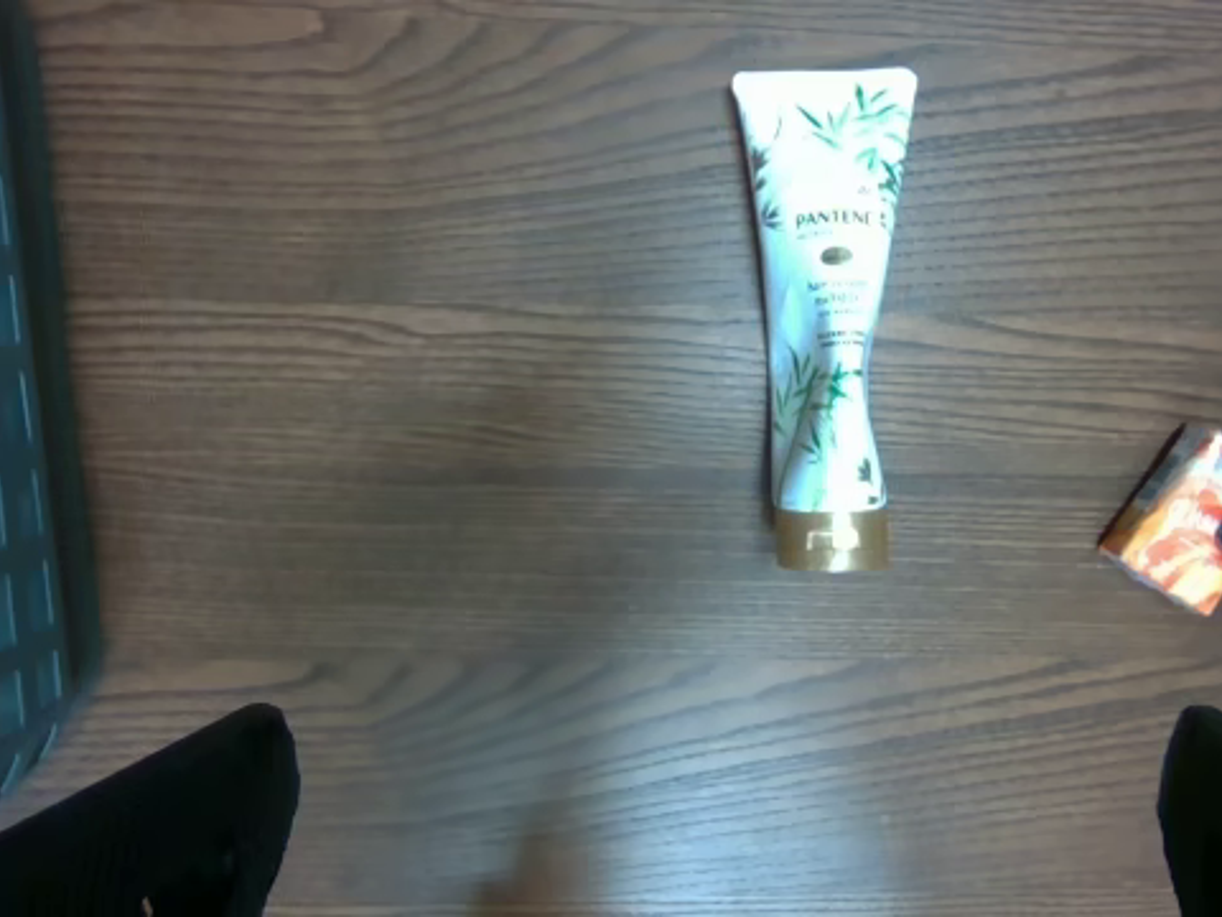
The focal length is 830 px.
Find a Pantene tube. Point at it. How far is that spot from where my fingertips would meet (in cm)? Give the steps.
Where the fingertips would meet: at (702, 754), depth ≈ 9.5 cm
Pantene tube: at (826, 306), depth ≈ 34.1 cm
Forward = object depth - fingertip depth = 34.1 - 9.5 = 24.6 cm
Right of the fingertips ≈ 4.8 cm
Down from the fingertips ≈ -9.7 cm
Total distance = √(forward² + right² + down²) = √(24.6² + 4.8² + (-9.7)²) = 26.9 cm
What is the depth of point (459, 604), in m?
0.380
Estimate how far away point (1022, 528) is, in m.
0.393
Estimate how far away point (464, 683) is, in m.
0.385
